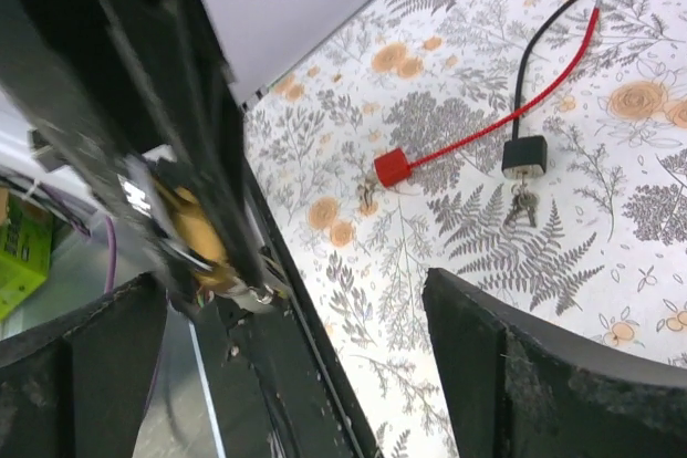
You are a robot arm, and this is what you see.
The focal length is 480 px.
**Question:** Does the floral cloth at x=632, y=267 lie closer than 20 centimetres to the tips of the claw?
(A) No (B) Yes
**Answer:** (A)

